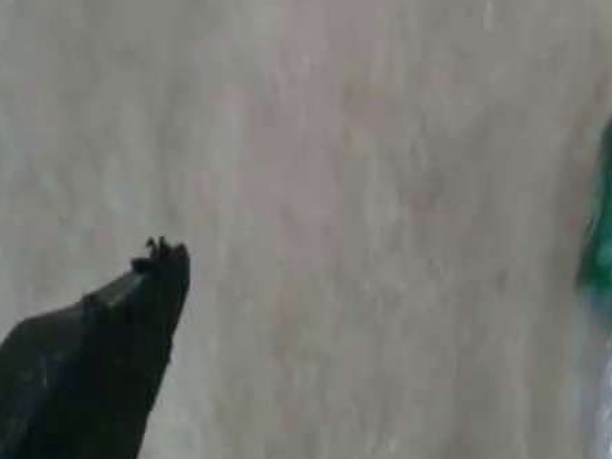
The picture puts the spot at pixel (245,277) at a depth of 13.4 inches.
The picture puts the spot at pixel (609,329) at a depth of 9.2 inches.
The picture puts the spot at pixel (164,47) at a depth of 15.2 inches.
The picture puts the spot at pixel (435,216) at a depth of 12.3 inches.
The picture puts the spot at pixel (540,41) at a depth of 12.3 inches.
